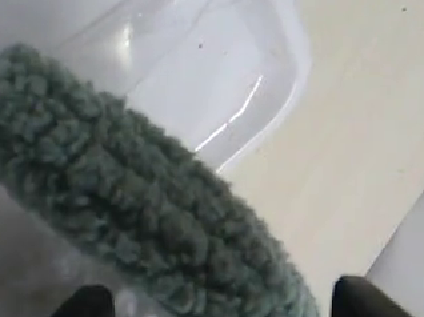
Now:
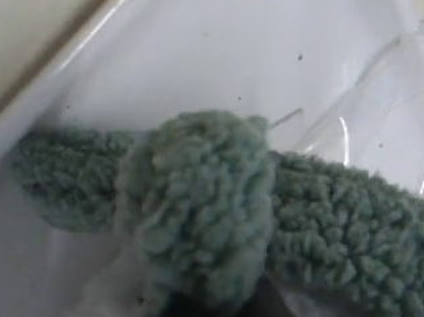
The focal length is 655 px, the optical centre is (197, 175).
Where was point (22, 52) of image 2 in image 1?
out of view
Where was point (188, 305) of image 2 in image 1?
on the gripper
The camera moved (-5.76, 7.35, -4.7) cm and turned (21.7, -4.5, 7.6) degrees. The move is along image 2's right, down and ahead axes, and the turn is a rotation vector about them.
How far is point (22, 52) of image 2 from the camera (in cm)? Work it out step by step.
In image 1: out of view, so can't triangulate
Depth ≈ 16.5 cm
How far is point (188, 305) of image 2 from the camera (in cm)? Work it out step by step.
In image 1: it moves with the camera, so can't triangulate
Depth ≈ 10.3 cm
